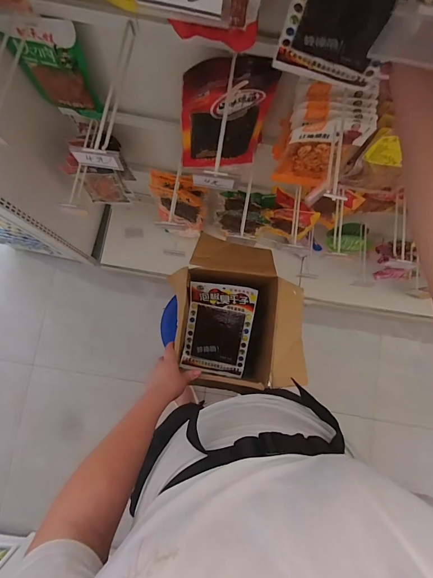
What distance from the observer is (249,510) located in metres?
0.287

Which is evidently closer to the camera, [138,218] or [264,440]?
[264,440]

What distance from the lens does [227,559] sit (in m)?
0.241

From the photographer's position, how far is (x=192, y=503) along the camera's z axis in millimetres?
311

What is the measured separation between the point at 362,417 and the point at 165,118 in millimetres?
1647

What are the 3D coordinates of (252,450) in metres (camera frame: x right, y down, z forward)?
(0.041, 0.183, 0.360)

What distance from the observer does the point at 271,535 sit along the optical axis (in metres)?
0.251

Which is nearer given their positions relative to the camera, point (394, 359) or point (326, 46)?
point (326, 46)

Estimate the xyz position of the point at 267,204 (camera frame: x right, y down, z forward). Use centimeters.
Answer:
(15.5, -25.5, 95.9)

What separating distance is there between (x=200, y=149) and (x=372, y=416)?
1535 mm

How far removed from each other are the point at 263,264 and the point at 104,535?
57.4cm

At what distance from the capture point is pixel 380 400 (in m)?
1.600

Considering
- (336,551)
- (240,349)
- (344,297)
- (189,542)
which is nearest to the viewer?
(336,551)

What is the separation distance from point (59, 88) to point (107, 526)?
0.894 metres

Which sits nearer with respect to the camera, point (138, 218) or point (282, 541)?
point (282, 541)

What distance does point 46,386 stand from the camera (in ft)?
5.038

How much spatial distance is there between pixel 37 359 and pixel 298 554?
1.551 meters

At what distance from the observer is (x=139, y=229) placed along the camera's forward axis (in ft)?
4.747

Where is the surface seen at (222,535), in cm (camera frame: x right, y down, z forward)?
(0.5, 20.5, 26.5)

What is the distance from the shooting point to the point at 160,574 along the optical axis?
0.792 feet

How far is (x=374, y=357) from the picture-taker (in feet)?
5.346

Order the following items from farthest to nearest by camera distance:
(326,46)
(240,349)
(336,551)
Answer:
1. (240,349)
2. (326,46)
3. (336,551)

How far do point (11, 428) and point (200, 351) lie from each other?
1171 millimetres
